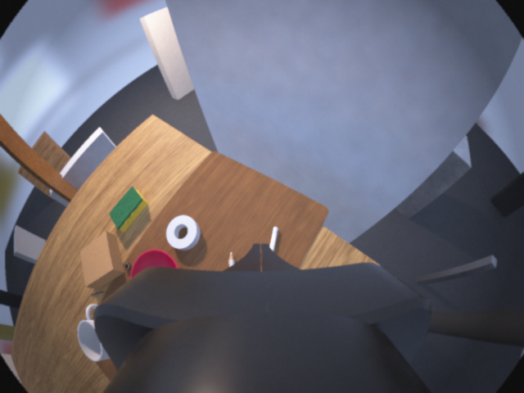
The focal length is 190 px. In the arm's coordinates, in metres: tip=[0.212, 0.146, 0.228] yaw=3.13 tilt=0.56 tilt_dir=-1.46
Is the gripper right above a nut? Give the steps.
Nut: at (126, 266)
Spot straight below the gripper: (269, 271)
Gap right in the picture: about -0.322 m
Gap up in the picture: about -0.011 m (measured in the arm's xy plane; from this camera angle, the point appears above the landing spot)
Picture right, in the arm's axes = (cos(yaw), sin(yaw)) = (cos(3.13), sin(3.13)) = (-1.000, 0.012)
Picture up, in the arm's axes = (-sin(yaw), cos(yaw)) = (-0.012, -1.000)
Move = gap right * picture right + gap up * picture up = -0.322 * (-1.000, 0.012) + (-0.011) * (-0.012, -1.000) = (0.322, 0.007) m
New position = tip + move = (0.212, 0.146) + (0.322, 0.007) = (0.534, 0.153) m
Distance to move = sqrt(0.322^2 + 0.007^2) = 0.322 m
Lined up (within 0.02 m)? 0.322 >= 0.02, so no
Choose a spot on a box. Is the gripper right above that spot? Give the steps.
Box: at (101, 261)
Spot straight below the gripper: (269, 271)
Gap right in the picture: about -0.374 m
Gap up in the picture: about -0.012 m (measured in the arm's xy plane; from this camera angle, the point appears above the landing spot)
Picture right, in the arm's axes = (cos(yaw), sin(yaw)) = (cos(3.13), sin(3.13)) = (-1.000, 0.012)
Picture up, in the arm's axes = (-sin(yaw), cos(yaw)) = (-0.012, -1.000)
Move = gap right * picture right + gap up * picture up = -0.374 * (-1.000, 0.012) + (-0.012) * (-0.012, -1.000) = (0.374, 0.008) m
New position = tip + move = (0.212, 0.146) + (0.374, 0.008) = (0.586, 0.154) m
Distance to move = sqrt(0.374^2 + 0.008^2) = 0.374 m
Lined up (within 0.02 m)? 0.374 >= 0.02, so no
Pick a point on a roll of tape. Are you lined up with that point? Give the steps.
Roll of tape: at (176, 229)
Spot straight below the gripper: (269, 271)
Gap right in the picture: about -0.188 m
Gap up in the picture: about 0.079 m
Picture right, in the arm's axes = (cos(yaw), sin(yaw)) = (cos(3.13), sin(3.13)) = (-1.000, 0.012)
Picture up, in the arm's axes = (-sin(yaw), cos(yaw)) = (-0.012, -1.000)
Move = gap right * picture right + gap up * picture up = -0.188 * (-1.000, 0.012) + 0.079 * (-0.012, -1.000) = (0.187, -0.081) m
New position = tip + move = (0.212, 0.146) + (0.187, -0.081) = (0.399, 0.065) m
Distance to move = sqrt(0.187^2 + (-0.081)^2) = 0.204 m
Lined up (within 0.02 m)? 0.204 >= 0.02, so no
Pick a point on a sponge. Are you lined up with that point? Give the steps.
Sponge: at (128, 209)
Spot straight below the gripper: (269, 271)
Gap right in the picture: about -0.330 m
Gap up in the picture: about 0.123 m
Picture right, in the arm's axes = (cos(yaw), sin(yaw)) = (cos(3.13), sin(3.13)) = (-1.000, 0.012)
Picture up, in the arm's axes = (-sin(yaw), cos(yaw)) = (-0.012, -1.000)
Move = gap right * picture right + gap up * picture up = -0.330 * (-1.000, 0.012) + 0.123 * (-0.012, -1.000) = (0.329, -0.127) m
New position = tip + move = (0.212, 0.146) + (0.329, -0.127) = (0.541, 0.019) m
Distance to move = sqrt(0.329^2 + (-0.127)^2) = 0.353 m
Lined up (within 0.02 m)? 0.353 >= 0.02, so no
